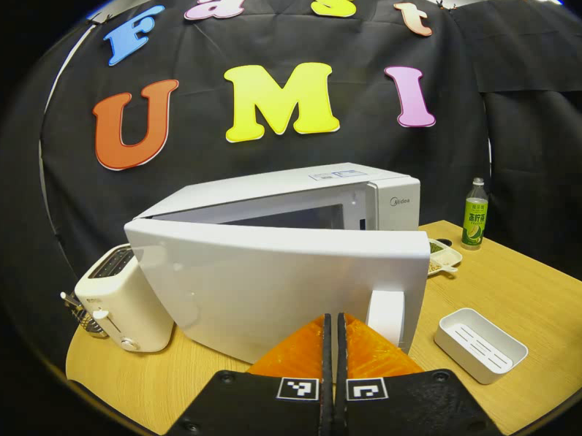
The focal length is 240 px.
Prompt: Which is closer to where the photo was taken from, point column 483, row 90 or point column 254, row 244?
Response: point column 254, row 244

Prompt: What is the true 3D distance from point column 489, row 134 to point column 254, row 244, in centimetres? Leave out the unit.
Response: 102.5

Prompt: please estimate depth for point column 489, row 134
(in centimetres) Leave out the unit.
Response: 63.0

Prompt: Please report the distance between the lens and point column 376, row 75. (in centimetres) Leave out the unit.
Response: 61.2

